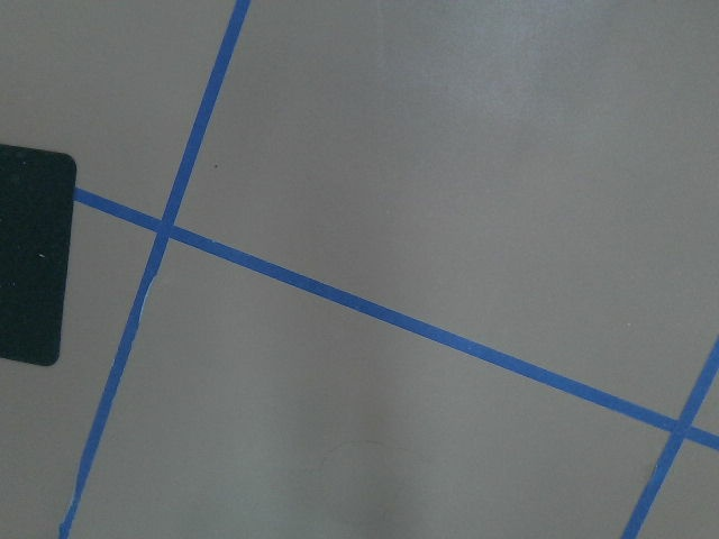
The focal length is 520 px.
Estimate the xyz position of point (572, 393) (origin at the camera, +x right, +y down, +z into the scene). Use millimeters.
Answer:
(153, 91, 372)

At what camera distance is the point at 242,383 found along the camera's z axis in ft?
1.29

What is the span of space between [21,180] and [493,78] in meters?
0.35

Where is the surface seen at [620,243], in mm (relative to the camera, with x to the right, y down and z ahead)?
(181, -17, 359)

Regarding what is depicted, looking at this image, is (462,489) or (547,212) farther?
(462,489)

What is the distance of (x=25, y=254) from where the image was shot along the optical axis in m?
0.40

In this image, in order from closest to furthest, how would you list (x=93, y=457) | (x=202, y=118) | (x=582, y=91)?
(x=582, y=91) → (x=202, y=118) → (x=93, y=457)

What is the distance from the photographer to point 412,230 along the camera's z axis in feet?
1.22

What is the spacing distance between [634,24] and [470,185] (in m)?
0.15

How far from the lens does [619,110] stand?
35.0cm

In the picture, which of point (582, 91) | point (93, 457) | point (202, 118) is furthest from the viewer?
point (93, 457)

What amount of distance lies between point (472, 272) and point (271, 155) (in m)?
0.17

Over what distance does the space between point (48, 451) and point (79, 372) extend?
0.07 meters

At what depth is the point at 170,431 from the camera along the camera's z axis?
402mm

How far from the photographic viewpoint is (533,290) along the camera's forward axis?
367 mm

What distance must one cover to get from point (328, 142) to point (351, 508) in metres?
0.28

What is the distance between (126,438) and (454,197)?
0.31 m

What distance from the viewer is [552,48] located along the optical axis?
35.0 cm

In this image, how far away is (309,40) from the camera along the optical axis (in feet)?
1.19

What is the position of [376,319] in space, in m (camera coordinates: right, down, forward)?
(0.013, 0.038, 0.379)

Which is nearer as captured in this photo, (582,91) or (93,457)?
(582,91)

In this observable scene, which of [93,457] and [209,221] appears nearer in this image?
[209,221]

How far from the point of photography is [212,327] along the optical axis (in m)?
0.39
